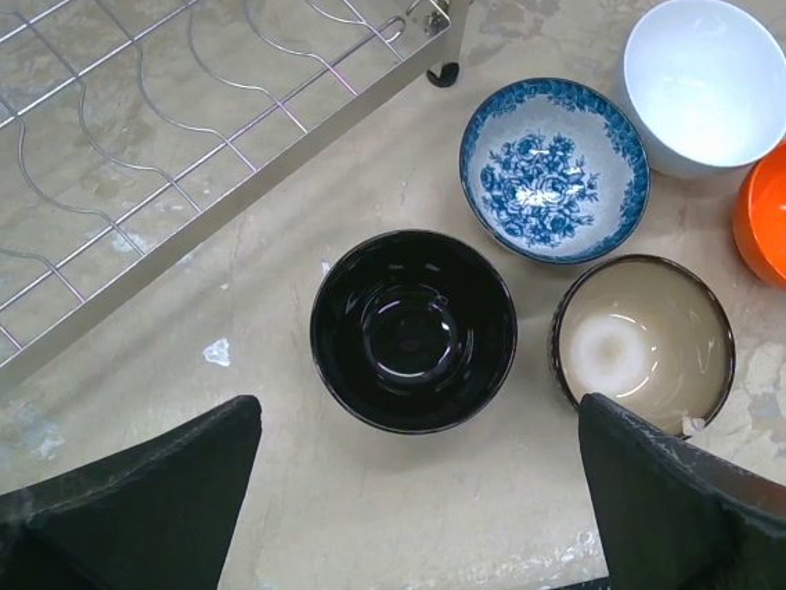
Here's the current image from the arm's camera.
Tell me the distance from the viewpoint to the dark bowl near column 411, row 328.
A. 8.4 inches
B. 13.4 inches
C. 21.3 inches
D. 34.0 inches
B
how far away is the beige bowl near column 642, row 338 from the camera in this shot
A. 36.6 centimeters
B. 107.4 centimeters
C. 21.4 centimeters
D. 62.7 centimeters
A
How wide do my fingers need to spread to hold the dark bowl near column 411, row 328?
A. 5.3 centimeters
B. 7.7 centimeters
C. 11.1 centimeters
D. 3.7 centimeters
C
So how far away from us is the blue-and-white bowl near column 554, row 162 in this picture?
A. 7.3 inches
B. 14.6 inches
B
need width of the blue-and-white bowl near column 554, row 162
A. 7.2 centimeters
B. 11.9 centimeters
B
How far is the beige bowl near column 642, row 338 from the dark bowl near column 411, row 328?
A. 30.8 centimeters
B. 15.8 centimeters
B
